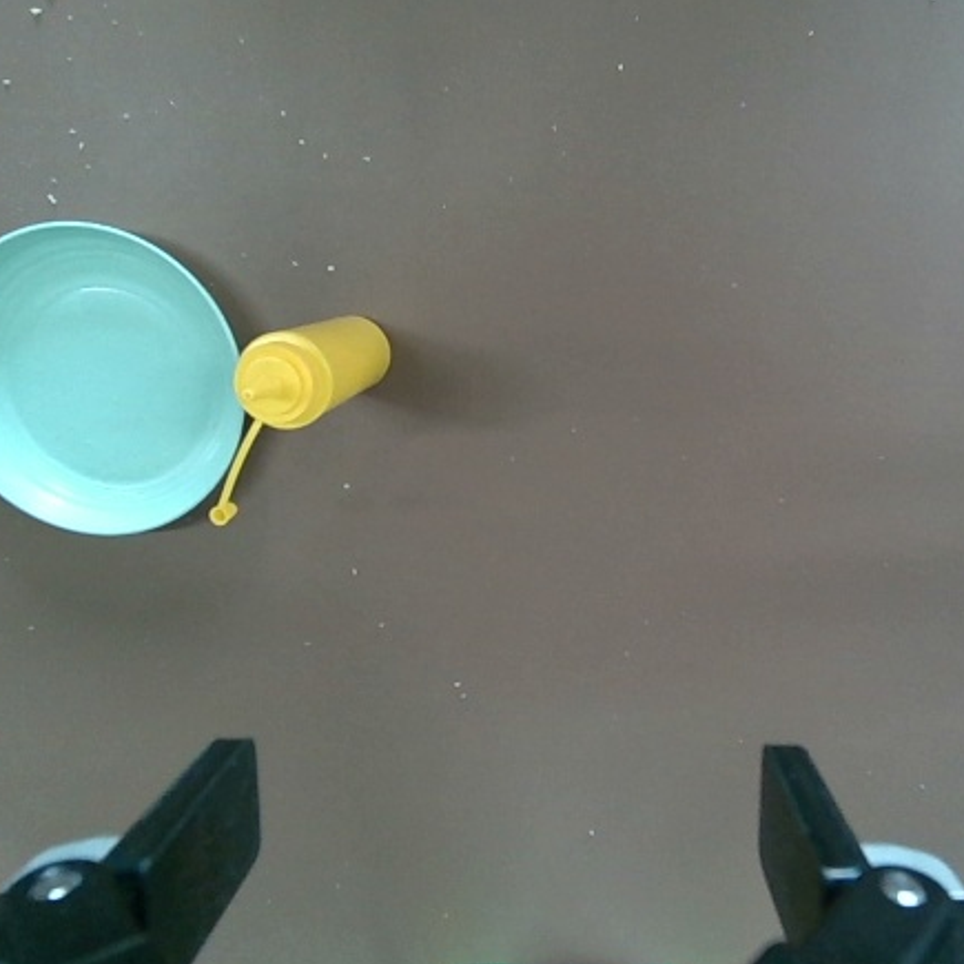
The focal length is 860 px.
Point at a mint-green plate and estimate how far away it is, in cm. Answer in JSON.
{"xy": [85, 357], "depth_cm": 54.8}
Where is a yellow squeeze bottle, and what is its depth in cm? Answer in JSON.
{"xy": [300, 371], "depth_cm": 40.5}
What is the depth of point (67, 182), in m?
0.529
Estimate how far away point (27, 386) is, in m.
0.552
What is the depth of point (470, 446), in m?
0.560
